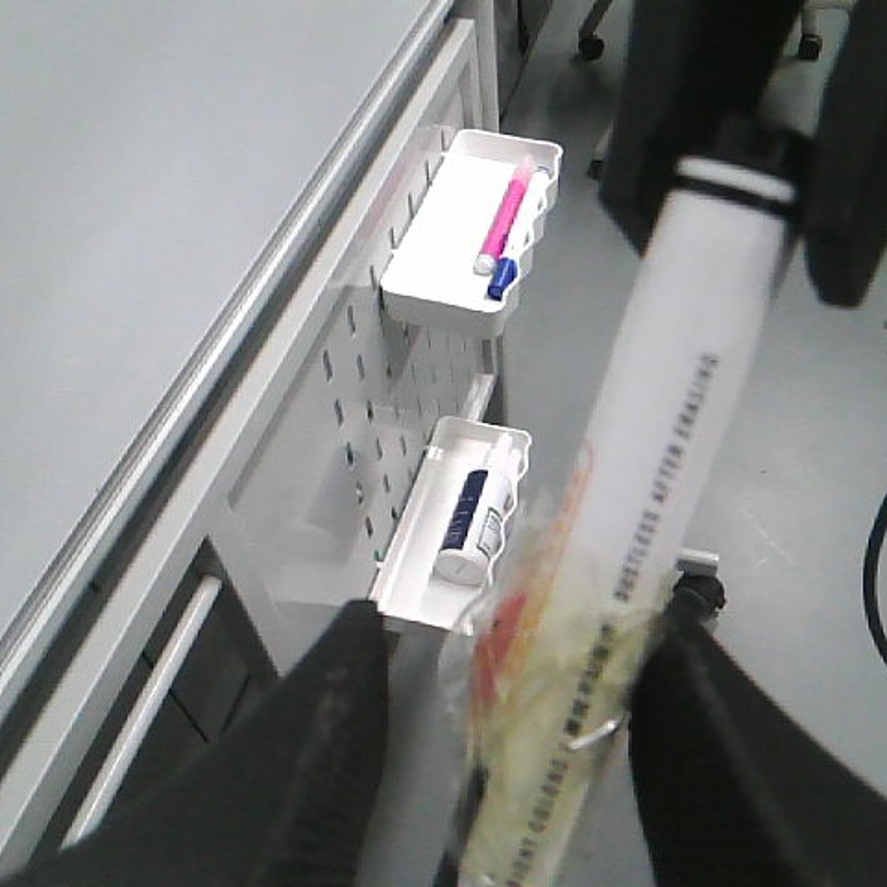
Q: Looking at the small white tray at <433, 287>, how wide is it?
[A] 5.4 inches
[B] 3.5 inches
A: B
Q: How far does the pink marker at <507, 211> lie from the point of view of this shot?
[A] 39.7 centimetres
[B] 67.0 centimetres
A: B
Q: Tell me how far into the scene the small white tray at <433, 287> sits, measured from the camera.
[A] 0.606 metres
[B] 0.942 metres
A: A
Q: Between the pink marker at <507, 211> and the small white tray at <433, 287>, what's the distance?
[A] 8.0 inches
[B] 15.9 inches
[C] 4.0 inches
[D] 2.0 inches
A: C
